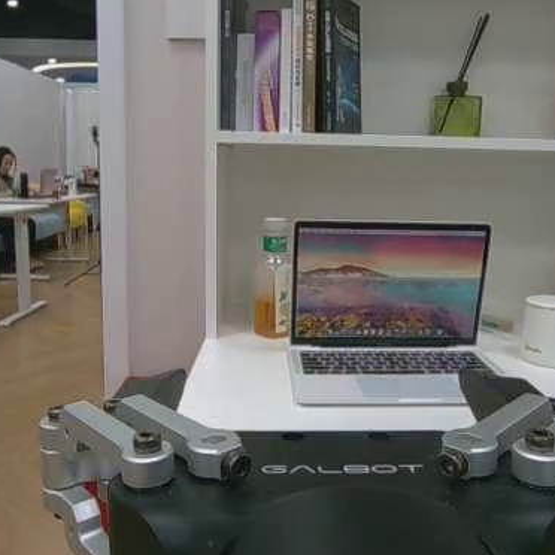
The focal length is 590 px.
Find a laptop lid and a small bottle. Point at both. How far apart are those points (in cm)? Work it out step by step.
Laptop lid: pixel (375, 282), depth ~ 86.6 cm
Small bottle: pixel (272, 270), depth ~ 94.7 cm
Difference in the image plane ~ 15.4 cm
Depth difference = 94.7 - 86.6 = 8.1 cm
Straight-line distance = sqrt(difference in the image plane**2 + depth difference**2) = sqrt(15.4**2 + 8.1**2) = 17.4 cm
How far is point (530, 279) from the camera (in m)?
1.177
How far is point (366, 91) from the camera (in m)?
1.121
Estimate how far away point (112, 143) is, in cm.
113.8
